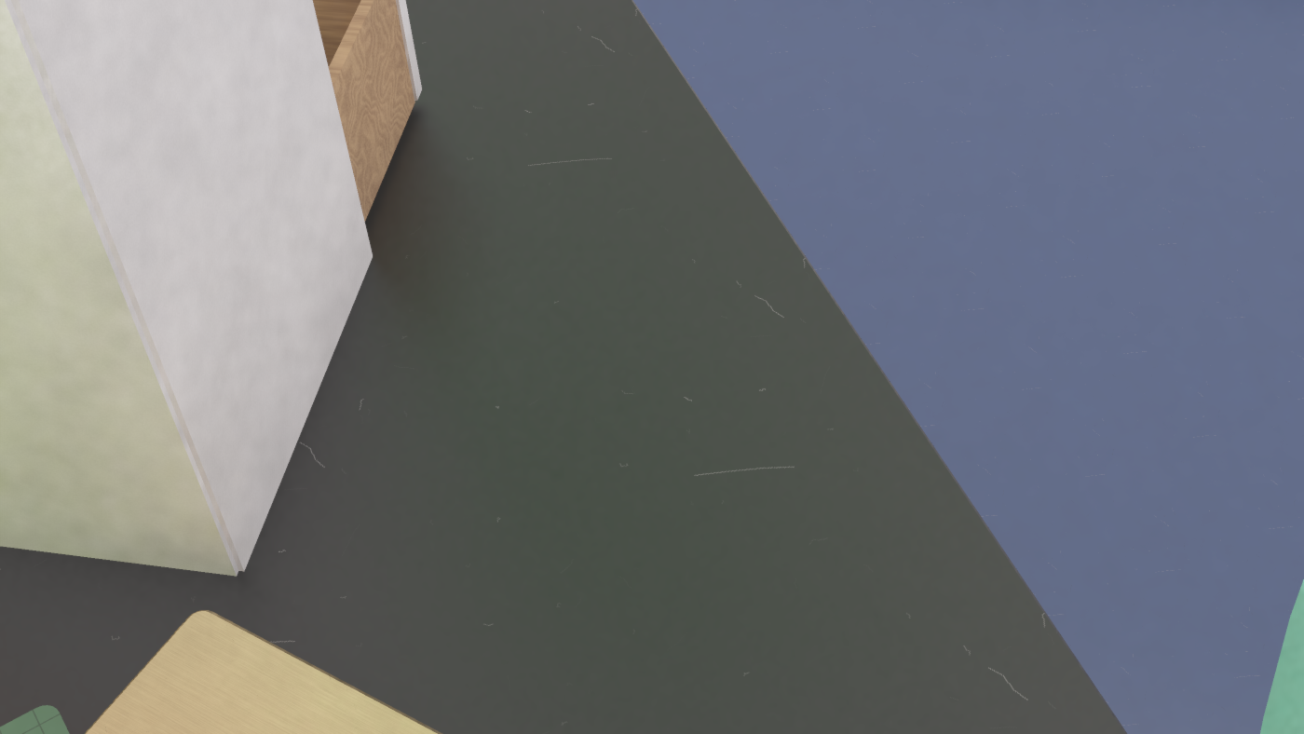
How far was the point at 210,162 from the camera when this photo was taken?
0.782 meters

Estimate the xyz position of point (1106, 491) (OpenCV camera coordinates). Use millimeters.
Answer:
(565, 155, 2048)

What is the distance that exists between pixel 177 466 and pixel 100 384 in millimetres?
62

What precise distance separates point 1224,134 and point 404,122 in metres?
1.730

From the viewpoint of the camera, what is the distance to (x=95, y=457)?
0.813 m

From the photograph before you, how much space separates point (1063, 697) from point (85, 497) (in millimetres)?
501

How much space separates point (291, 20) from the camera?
86.2 centimetres

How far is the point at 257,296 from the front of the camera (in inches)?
33.67

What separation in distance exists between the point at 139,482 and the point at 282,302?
12.8cm

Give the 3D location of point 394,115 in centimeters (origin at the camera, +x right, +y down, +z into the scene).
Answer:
(-16.9, -16.5, 108.1)

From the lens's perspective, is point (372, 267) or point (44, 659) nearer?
point (44, 659)

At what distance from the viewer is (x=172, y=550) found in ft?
2.839

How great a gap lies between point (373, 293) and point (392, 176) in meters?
0.108

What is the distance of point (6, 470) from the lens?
32.92 inches

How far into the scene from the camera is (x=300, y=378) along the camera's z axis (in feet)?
3.047

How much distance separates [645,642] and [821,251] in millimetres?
1567

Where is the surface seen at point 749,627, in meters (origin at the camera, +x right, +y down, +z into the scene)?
(0.050, 0.133, 0.839)

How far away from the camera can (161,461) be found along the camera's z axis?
0.805 metres

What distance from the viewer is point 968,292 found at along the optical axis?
2286 mm

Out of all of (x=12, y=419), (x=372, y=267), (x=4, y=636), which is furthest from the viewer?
(x=372, y=267)

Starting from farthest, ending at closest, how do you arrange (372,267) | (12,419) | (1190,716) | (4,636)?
(1190,716) > (372,267) > (4,636) > (12,419)

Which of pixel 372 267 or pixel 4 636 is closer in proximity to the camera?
pixel 4 636
